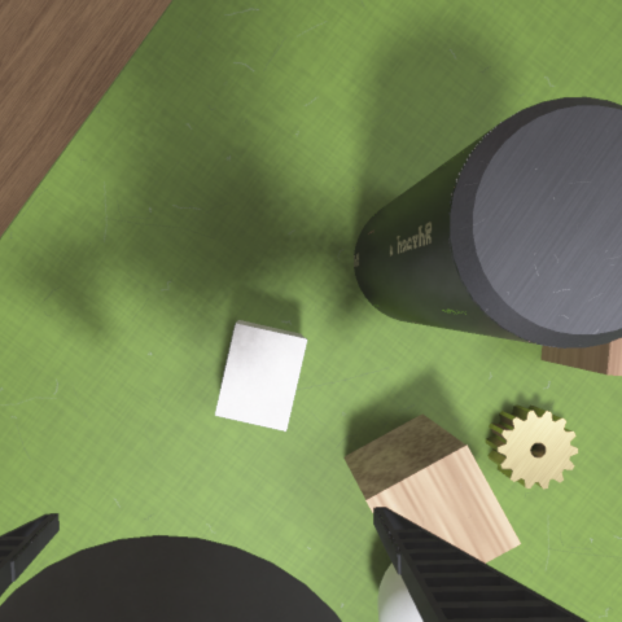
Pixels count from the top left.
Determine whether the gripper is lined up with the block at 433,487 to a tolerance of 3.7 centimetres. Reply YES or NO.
NO
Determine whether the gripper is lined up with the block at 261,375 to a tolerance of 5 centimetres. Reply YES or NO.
YES
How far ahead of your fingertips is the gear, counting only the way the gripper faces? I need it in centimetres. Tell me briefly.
Approx. 8.4 centimetres.
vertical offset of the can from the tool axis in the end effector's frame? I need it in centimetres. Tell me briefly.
Estimate: 8.9 centimetres up.
